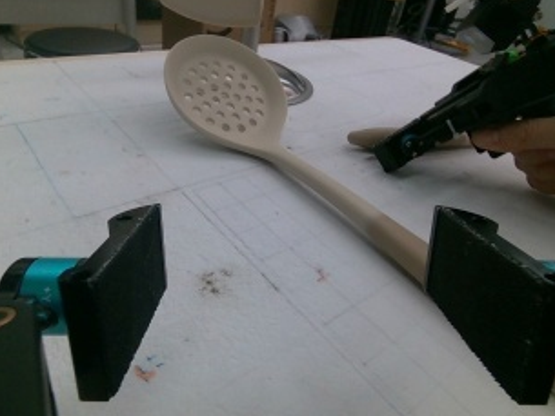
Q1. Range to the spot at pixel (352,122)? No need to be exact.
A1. Its depth is about 38 cm.

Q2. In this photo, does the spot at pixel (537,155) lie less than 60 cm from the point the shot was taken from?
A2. yes

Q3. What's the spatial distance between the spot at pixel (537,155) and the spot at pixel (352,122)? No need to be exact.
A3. ~16 cm

